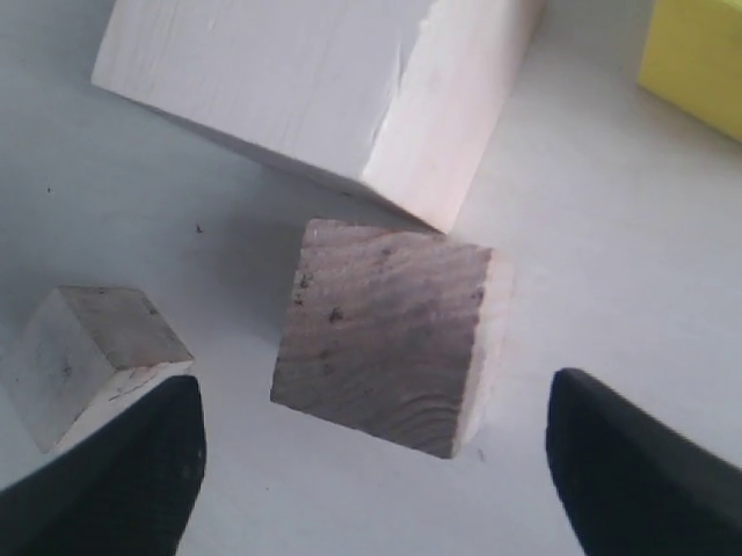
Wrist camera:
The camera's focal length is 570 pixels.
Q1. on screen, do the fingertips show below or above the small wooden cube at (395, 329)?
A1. below

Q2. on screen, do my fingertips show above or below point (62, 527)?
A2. above

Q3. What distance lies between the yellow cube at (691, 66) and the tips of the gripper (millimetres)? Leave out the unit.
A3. 110

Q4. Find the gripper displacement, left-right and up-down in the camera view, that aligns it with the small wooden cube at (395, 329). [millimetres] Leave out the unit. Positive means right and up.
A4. 5, 10

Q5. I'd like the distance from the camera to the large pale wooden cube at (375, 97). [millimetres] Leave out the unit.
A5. 112

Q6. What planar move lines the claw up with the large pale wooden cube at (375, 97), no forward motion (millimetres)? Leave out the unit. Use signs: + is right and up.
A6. 0, 63

